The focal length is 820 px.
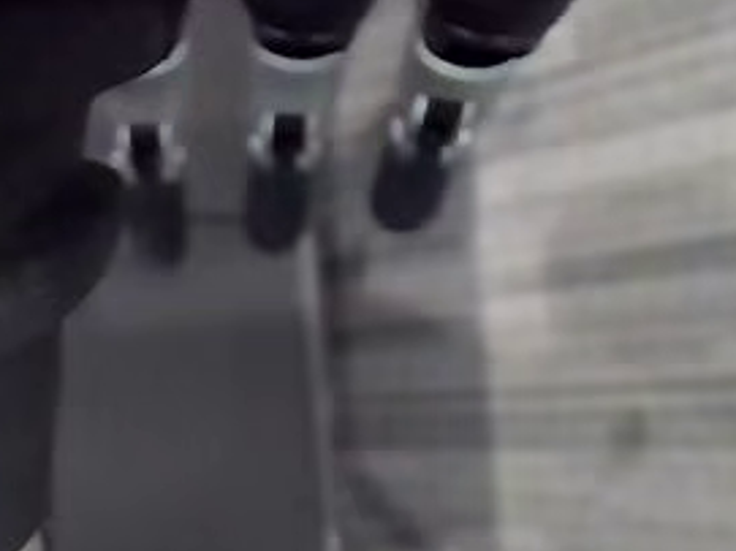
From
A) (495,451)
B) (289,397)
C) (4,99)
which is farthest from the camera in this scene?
(495,451)

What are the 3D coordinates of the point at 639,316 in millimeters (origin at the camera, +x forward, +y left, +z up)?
(644, -198, -32)

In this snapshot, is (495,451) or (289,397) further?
(495,451)

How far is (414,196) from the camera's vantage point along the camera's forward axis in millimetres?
175

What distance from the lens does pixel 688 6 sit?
623mm

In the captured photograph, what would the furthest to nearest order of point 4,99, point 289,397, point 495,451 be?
1. point 495,451
2. point 289,397
3. point 4,99

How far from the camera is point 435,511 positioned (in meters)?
0.746

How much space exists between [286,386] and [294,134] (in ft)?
1.164

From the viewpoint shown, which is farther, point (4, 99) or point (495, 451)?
point (495, 451)

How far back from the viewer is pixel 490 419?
2.340 feet

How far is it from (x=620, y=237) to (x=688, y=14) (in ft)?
0.513

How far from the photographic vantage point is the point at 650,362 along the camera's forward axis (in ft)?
2.103

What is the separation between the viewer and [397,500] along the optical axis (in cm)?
76.5

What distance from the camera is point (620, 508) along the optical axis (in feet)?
2.148

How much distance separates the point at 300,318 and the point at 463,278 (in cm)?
24.4

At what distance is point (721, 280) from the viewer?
0.614 meters

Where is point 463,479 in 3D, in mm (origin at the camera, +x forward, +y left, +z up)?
(728, -84, -181)

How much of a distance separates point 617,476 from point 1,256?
65.9 centimetres

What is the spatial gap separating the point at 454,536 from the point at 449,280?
9.04 inches

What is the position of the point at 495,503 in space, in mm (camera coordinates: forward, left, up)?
(712, -109, -197)

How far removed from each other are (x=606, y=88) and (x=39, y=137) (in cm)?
64.3

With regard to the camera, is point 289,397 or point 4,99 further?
point 289,397

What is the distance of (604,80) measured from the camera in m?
0.654
